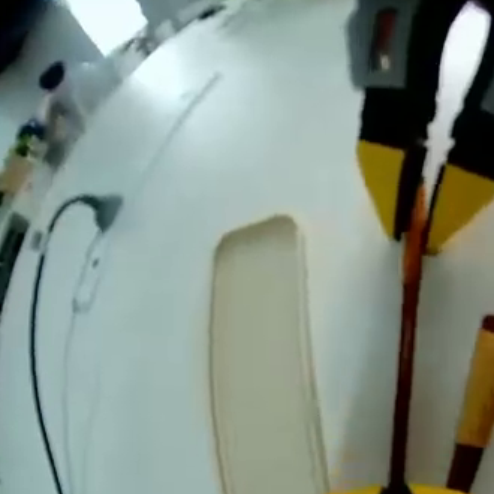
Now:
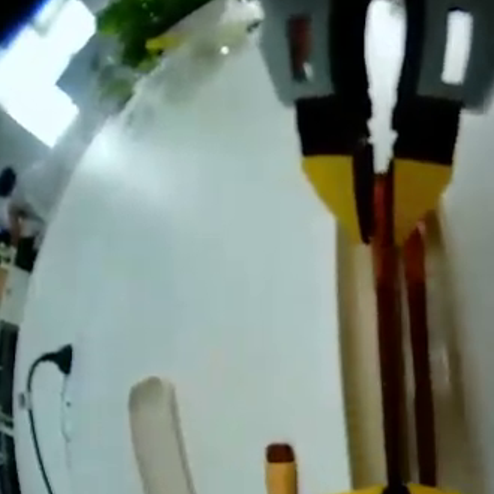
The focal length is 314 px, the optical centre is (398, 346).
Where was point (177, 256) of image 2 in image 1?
[339, 113]
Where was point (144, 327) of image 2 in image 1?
[271, 169]
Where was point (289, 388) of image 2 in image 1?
out of view
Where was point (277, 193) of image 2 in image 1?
hidden
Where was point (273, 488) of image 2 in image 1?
[487, 368]
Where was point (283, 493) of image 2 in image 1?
out of view
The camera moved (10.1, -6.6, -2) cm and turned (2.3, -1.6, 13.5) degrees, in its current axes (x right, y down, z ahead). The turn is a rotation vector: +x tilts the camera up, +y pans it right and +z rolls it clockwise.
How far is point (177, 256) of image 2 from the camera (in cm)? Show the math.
In image 1: (339, 113)
Lens distortion: too large to triangulate
Estimated depth ≈ 19.1 cm
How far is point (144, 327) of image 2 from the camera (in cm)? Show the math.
In image 1: (271, 169)
Lens distortion: too large to triangulate
Estimated depth ≈ 18.5 cm
